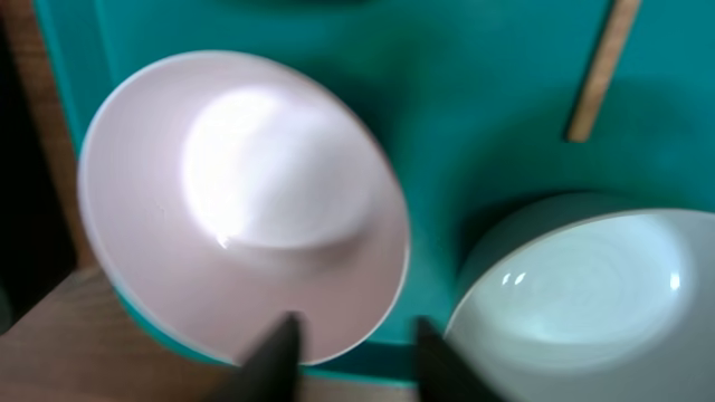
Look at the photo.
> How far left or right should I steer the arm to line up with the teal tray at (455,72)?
3.8 centimeters right
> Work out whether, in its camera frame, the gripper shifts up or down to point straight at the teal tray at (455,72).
up
